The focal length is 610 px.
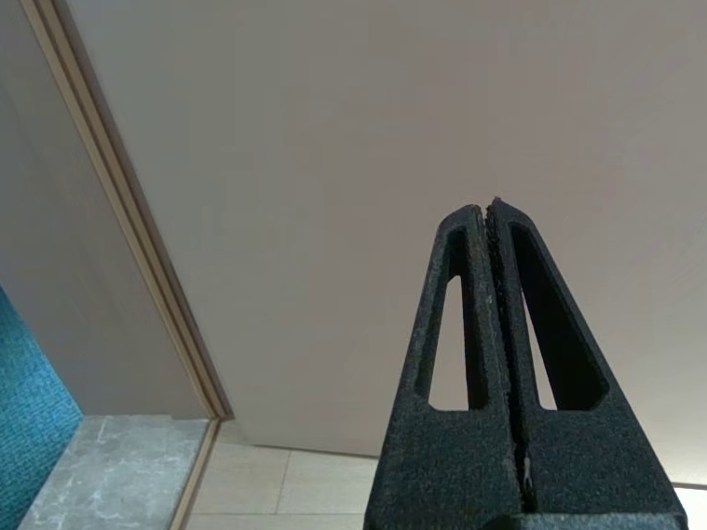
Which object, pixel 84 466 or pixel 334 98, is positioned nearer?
pixel 334 98

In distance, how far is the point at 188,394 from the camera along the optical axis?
1.000m

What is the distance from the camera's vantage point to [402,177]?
0.626 meters

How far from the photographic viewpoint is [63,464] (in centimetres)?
102.5

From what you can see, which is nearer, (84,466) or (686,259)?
(686,259)

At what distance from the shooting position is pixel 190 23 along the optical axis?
23.12 inches

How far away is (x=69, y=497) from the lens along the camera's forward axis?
3.190 feet

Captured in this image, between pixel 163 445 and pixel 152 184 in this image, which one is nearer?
pixel 152 184

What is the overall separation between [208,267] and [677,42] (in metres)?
0.573

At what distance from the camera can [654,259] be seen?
23.83 inches

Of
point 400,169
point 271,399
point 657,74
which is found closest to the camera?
point 657,74

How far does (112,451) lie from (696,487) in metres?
0.889

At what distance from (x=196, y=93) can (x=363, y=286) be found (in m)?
0.280

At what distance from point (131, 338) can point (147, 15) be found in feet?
1.651

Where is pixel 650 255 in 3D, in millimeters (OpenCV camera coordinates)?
(312, -10, 603)

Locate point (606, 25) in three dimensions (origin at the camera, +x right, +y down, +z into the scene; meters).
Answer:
(0.213, -0.201, 0.482)

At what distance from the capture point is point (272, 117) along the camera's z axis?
2.050 feet

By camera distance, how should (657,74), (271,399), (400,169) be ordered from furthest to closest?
(271,399) → (400,169) → (657,74)

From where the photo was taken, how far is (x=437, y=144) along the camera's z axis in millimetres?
593

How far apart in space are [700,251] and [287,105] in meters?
0.445

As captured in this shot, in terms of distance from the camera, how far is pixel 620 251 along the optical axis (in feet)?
2.000

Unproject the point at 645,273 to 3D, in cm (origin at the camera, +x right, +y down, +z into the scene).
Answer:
(31.4, 0.9, 61.8)

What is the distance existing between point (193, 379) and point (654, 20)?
79.2 cm
